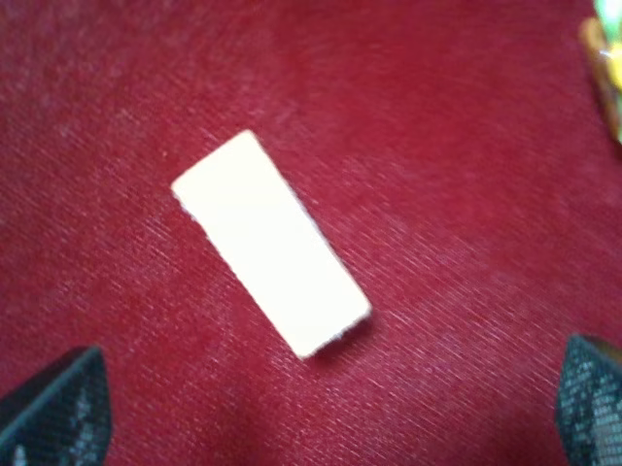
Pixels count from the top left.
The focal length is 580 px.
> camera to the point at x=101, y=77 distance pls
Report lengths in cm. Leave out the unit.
18.7
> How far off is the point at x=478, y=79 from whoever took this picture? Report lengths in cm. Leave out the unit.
20.1
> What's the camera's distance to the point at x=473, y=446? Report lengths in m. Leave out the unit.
0.220
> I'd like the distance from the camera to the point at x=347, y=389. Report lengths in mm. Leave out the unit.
212
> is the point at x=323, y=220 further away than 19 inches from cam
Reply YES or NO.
NO
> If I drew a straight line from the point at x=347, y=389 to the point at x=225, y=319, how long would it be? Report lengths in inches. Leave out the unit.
2.0
